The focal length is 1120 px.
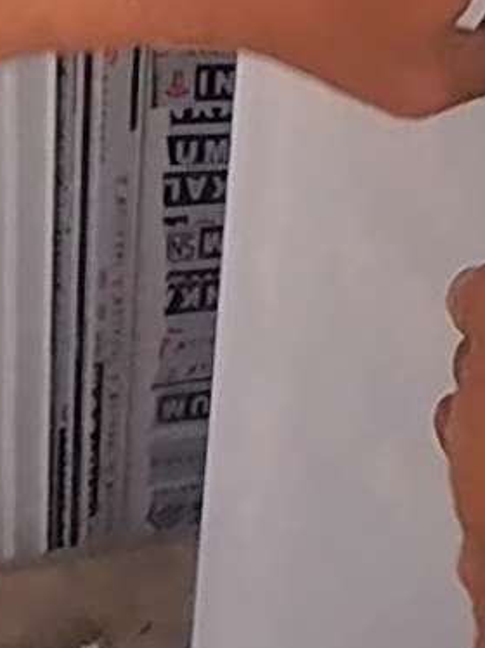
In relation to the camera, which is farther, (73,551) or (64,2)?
(73,551)

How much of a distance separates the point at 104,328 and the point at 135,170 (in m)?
0.213

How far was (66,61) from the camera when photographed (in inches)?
50.65

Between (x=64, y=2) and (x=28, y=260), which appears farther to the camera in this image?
(x=28, y=260)

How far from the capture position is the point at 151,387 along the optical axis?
1487 mm

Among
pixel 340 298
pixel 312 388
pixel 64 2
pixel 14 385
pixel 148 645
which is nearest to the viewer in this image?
pixel 64 2

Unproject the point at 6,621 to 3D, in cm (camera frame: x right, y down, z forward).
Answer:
(-26.5, 33.4, 132.6)

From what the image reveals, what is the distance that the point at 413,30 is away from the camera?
271mm

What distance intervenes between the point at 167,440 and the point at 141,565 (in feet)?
0.570

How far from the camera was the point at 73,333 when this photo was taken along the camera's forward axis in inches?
56.07

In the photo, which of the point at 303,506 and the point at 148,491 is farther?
the point at 148,491

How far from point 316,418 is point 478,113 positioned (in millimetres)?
212

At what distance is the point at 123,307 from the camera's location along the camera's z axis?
4.653 ft

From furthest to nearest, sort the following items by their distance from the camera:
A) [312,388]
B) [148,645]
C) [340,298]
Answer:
[148,645] → [312,388] → [340,298]

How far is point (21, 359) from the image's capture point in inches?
57.02

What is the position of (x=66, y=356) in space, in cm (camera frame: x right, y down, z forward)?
(-21.9, 3.9, 143.7)

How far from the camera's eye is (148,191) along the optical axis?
53.12 inches

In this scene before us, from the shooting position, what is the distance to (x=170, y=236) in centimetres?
140.4

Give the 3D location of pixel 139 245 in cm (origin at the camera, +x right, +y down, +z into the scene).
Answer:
(-12.6, -9.8, 138.5)

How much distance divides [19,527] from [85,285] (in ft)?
1.135

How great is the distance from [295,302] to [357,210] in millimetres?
85

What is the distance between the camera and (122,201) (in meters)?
1.341

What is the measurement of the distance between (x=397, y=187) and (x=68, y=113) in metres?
0.855
